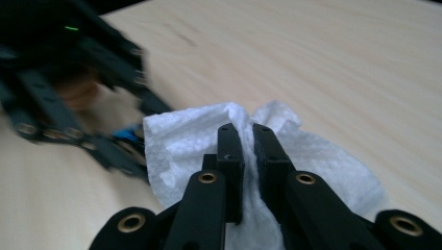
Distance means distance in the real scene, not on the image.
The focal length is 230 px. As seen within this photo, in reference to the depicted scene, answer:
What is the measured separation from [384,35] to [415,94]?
0.379 feet

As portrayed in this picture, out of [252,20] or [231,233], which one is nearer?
[231,233]

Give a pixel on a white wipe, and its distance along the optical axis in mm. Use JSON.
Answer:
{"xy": [177, 141], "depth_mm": 109}

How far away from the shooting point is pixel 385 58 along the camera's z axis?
0.869ft

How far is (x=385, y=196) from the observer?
0.164 m

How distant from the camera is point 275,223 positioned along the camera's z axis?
7.5 cm

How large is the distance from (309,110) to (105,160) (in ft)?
0.600

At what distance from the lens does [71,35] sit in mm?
142

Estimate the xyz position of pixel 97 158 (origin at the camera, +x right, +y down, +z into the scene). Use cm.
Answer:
(-7.5, 2.1, 13.7)

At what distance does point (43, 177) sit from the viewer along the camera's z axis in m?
0.194

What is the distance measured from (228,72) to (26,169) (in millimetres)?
221

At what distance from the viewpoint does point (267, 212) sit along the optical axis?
0.077 metres

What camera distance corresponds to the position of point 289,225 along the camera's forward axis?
66 millimetres

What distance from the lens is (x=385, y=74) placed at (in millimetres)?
247

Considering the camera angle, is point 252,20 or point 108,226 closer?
point 108,226

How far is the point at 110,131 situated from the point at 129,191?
7.2 cm

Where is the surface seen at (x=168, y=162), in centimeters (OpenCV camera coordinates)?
(-2.4, 1.7, 10.4)

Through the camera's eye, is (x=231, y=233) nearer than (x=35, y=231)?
Yes
